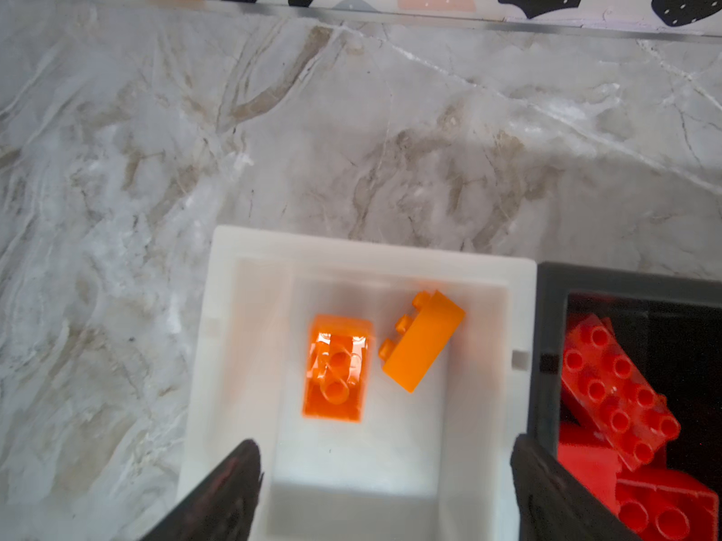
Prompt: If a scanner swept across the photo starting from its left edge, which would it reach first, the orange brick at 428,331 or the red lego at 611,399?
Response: the orange brick

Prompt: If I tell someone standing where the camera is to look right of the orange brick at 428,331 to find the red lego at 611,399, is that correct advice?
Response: yes

